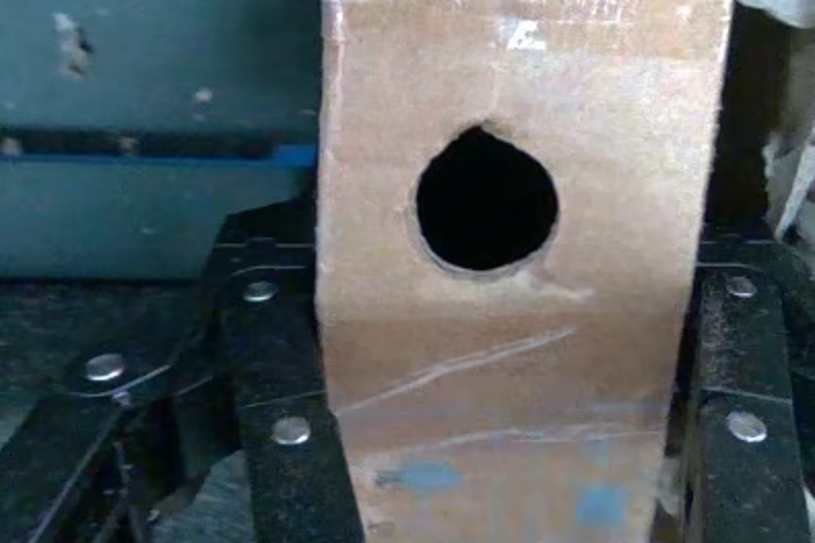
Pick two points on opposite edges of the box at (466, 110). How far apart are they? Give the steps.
Real size ≈ 4.8 cm
Edge pixels: (322, 108), (716, 116)
Apparent size = √((716 − 322)² + (116 − 108)²) = 394 px
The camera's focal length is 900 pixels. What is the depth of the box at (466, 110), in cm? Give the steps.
Distance from the camera = focal length × real size ÷ apparent size = 900 × 4.8 ÷ 394 = 11.0 cm
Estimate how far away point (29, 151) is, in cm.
24.1
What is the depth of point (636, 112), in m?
0.110
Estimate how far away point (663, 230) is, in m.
0.114
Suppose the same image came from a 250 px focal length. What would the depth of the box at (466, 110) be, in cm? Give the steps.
Distance from the camera = focal length × real size ÷ apparent size = 250 × 4.8 ÷ 394 = 3.0 cm
